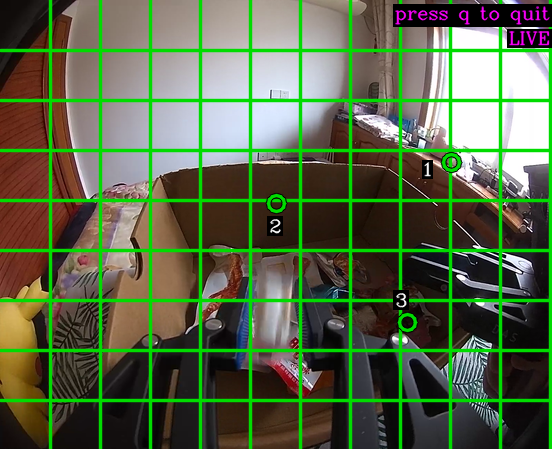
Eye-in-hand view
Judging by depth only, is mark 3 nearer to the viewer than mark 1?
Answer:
yes
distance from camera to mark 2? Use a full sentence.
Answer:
Mark 2 sits 25.6 cm from the camera.
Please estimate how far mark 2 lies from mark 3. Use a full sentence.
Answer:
A string stretched from mark 2 to mark 3 would measure 20.5 cm.
